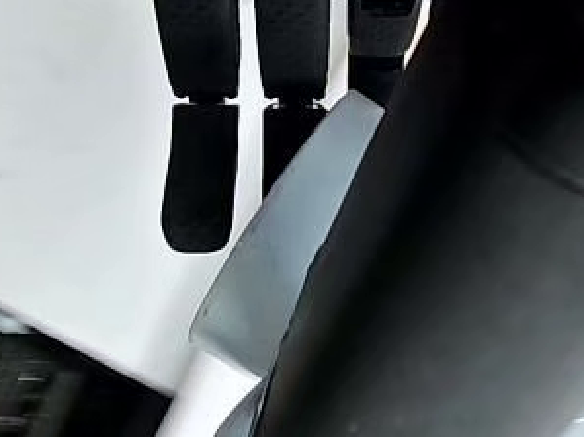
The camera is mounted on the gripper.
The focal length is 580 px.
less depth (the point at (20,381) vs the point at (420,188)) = The point at (420,188)
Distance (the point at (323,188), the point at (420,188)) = 2.9 in
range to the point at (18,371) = 23.5 in
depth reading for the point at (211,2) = 4.7 in
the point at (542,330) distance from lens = 1.9 in
